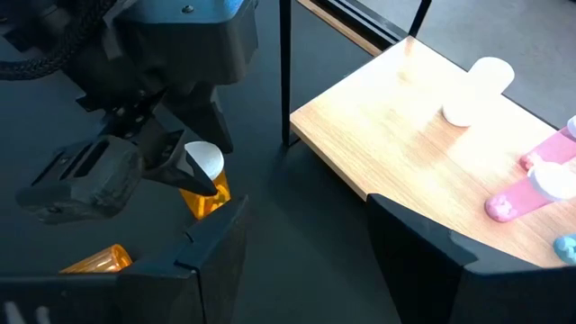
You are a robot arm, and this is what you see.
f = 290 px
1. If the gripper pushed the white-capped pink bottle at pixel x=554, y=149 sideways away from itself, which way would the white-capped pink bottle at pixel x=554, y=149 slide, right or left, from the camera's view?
Right.
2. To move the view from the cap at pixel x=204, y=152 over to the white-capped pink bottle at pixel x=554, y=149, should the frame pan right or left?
Right.
